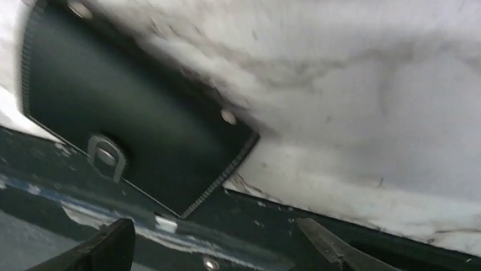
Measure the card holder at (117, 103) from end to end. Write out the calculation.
Actual size ~ 10.2 cm
Endpoints: (23, 38), (222, 182)
Apparent size = sqrt((222 - 23)**2 + (182 - 38)**2) = 246 px
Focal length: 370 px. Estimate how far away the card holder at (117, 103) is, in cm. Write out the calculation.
Depth = focal length * actual size / apparent size = 370 * 10.2 / 246 = 15.3 cm
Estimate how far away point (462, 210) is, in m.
0.151
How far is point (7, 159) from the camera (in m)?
0.281
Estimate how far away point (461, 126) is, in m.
0.127
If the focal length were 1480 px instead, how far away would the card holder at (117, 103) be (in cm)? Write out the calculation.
Depth = focal length * actual size / apparent size = 1480 * 10.2 / 246 = 61.4 cm
